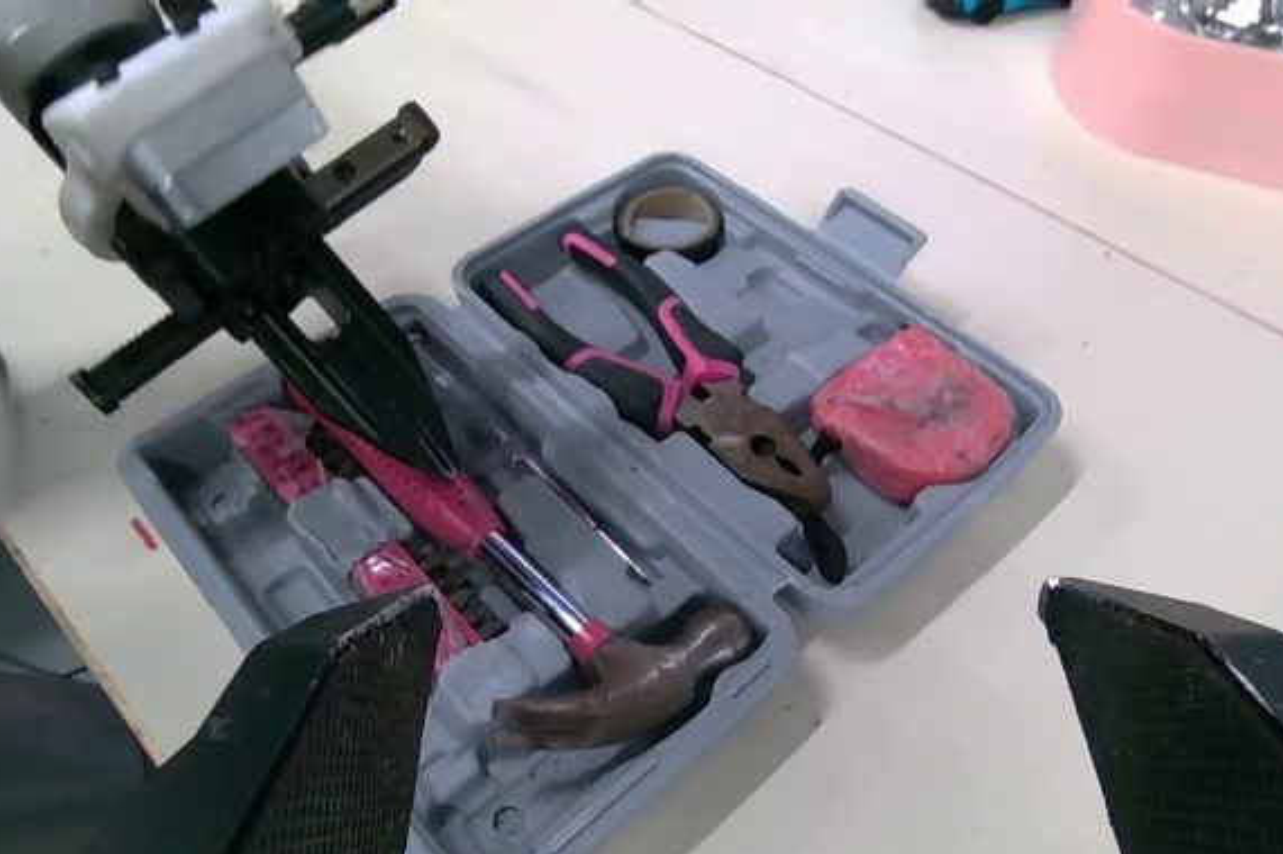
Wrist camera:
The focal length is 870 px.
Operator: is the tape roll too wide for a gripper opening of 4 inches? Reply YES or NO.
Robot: NO
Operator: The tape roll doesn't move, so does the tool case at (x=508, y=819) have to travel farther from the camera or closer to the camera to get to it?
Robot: farther
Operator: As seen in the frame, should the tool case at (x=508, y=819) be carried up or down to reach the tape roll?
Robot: up
